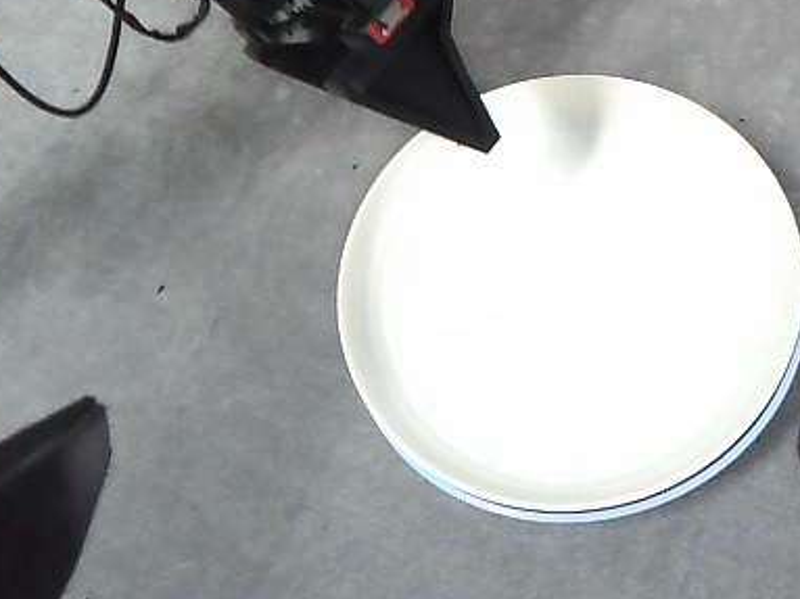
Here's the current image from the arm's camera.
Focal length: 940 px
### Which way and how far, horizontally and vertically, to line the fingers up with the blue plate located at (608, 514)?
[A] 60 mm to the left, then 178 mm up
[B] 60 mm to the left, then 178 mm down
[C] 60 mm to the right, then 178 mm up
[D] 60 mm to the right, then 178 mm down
[D] 60 mm to the right, then 178 mm down

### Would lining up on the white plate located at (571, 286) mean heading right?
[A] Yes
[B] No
[A] Yes

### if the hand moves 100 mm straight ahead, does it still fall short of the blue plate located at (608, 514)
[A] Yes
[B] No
[A] Yes

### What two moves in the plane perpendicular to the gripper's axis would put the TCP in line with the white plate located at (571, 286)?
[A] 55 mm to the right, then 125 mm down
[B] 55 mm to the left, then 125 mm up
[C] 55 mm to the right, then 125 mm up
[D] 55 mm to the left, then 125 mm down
[A] 55 mm to the right, then 125 mm down

